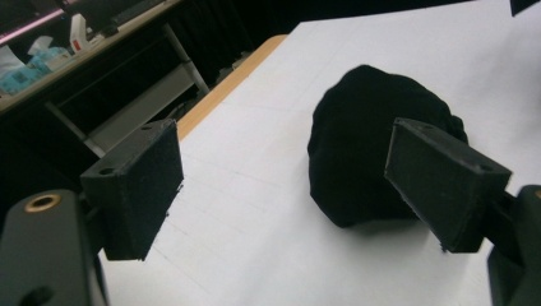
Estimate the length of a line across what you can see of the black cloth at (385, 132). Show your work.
True size ≈ 13.1 cm
Edge pixels: (328, 217), (418, 84)
Size in the image = √((418 - 328)² + (217 - 84)²) = 161 px
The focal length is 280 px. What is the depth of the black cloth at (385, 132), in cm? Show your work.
Depth = focal length × true size / size in the image = 280 × 13.1 / 161 = 22.8 cm
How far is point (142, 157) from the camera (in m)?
0.076
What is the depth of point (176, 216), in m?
0.324
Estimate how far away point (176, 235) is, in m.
0.302
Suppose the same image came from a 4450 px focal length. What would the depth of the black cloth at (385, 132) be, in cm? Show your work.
Depth = focal length × true size / size in the image = 4450 × 13.1 / 161 = 362.1 cm
